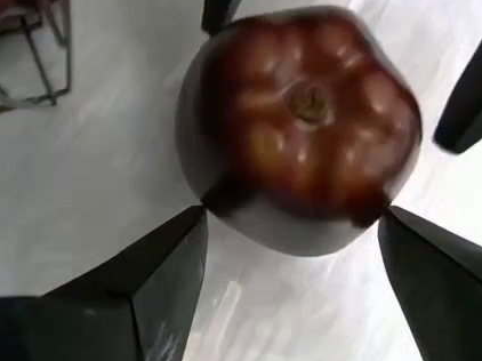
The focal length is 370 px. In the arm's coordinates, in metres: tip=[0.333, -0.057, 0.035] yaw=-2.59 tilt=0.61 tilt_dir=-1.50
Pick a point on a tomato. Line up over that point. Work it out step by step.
Tomato: pixel (306, 112)
Spot straight below the gripper: (295, 222)
Error right in the image ≈ -0.011 m (measured in the arm's xy plane; from this camera angle, the point appears right of the landing spot)
Error up in the image ≈ 0.023 m
Image right, in the arm's axes = (cos(yaw), sin(yaw)) = (cos(-2.59), sin(-2.59)) = (-0.852, -0.524)
Image up, in the arm's axes = (-sin(yaw), cos(yaw)) = (0.524, -0.852)
Move = error right · image right + error up · image up = -0.011 · (-0.852, -0.524) + 0.023 · (0.524, -0.852) = (0.021, -0.014) m
New position = tip + move = (0.333, -0.057) + (0.021, -0.014) = (0.354, -0.071) m
Distance to move = √(0.021² + (-0.014)²) = 0.025 m
Lined up to begin with (within 0.02 m)? 0.025 ≥ 0.02, so no
